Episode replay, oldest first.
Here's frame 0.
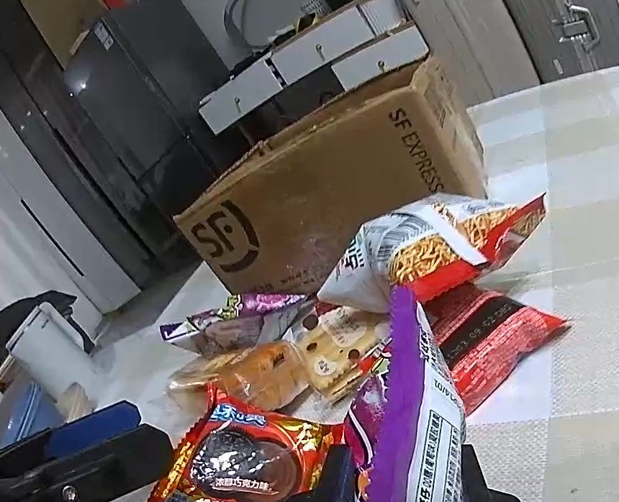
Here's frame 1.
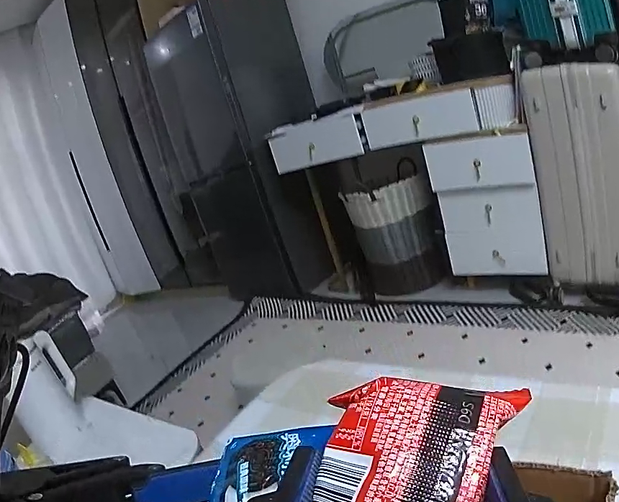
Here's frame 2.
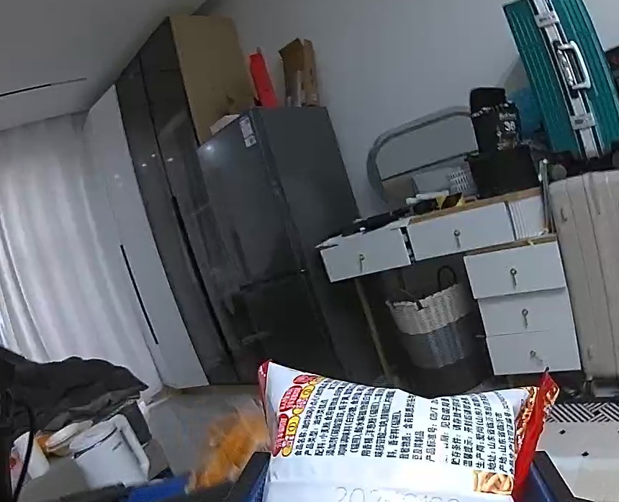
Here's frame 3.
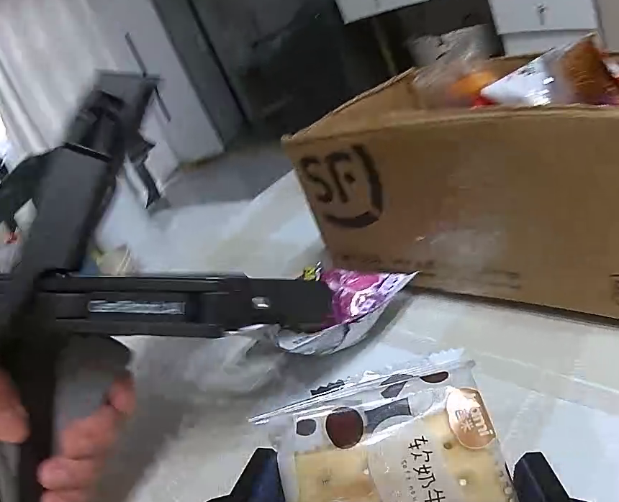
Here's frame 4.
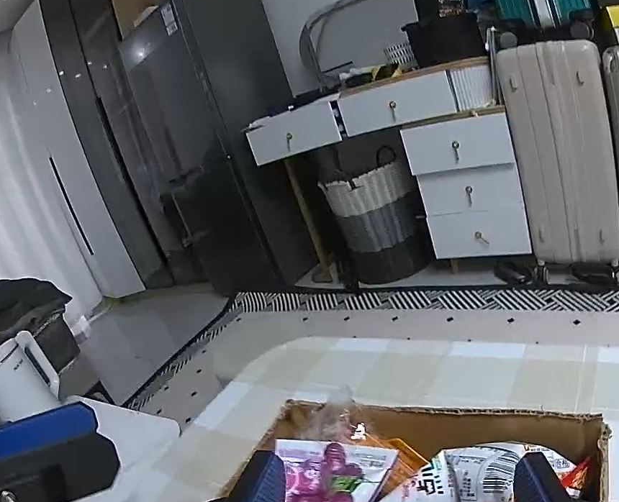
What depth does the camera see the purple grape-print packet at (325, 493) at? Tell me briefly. 19cm.
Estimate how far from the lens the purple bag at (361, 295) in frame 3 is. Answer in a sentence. Its depth is about 24cm.
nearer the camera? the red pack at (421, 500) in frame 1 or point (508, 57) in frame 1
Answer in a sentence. The red pack at (421, 500) in frame 1 is closer.
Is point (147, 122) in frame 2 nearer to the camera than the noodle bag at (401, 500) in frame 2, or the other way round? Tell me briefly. Going with the noodle bag at (401, 500) in frame 2.
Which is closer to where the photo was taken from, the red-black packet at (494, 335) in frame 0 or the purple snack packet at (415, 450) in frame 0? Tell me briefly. Looks like the purple snack packet.
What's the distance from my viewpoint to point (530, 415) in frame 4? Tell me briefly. Around 18cm.
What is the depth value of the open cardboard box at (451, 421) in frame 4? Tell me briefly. Roughly 20cm.
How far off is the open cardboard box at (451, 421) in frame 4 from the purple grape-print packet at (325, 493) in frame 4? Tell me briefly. 7cm
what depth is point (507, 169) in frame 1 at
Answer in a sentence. The camera is 132cm from point (507, 169) in frame 1.
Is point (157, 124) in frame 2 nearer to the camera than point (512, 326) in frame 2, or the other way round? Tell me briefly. Point (512, 326) in frame 2, it seems.
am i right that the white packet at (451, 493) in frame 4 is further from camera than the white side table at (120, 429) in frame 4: no
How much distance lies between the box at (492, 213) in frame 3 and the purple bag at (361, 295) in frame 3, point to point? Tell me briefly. Approximately 8cm.
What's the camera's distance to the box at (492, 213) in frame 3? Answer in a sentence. The box at (492, 213) in frame 3 sits about 19cm away.
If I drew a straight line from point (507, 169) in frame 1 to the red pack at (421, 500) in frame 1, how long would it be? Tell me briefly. Estimated: 141cm.
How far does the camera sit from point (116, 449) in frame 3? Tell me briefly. Estimated at 29cm.
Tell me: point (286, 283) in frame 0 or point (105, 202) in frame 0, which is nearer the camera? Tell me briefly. point (286, 283) in frame 0
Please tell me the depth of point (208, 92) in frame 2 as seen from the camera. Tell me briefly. Depth: 260cm.
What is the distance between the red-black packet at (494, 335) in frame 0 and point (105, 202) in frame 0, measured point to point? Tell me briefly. Close to 291cm.
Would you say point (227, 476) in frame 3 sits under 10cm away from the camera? no
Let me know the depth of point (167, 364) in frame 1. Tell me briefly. Looks like 200cm.
